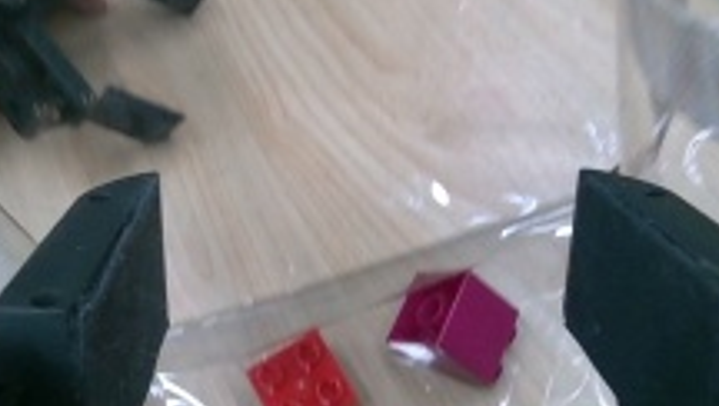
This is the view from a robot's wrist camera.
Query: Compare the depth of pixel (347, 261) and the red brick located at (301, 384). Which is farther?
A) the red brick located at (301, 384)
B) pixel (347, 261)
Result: B) pixel (347, 261)
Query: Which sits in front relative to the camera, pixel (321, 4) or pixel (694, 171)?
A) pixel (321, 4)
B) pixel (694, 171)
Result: B) pixel (694, 171)
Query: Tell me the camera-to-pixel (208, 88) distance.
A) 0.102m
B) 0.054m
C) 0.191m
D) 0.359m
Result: D) 0.359m
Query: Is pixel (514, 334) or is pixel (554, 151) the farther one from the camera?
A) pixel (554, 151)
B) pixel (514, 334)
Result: A) pixel (554, 151)
